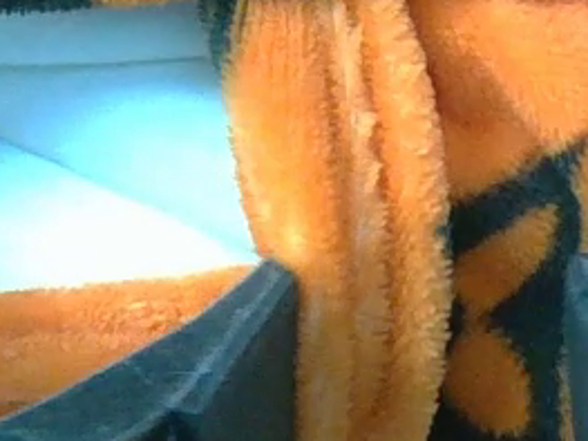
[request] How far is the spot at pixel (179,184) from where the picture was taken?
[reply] Somewhere near 15.4cm.
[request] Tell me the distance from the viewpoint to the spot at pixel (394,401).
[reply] It's roughly 13.9cm from the lens.
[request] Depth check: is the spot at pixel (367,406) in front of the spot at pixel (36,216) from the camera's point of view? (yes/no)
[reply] yes
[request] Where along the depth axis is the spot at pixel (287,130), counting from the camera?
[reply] That's 13.4cm.
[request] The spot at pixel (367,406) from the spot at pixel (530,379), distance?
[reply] Just about 2.5cm.
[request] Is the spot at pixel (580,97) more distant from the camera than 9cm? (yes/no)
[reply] yes
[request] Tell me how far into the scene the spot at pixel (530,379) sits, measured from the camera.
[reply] 14.3cm or so.
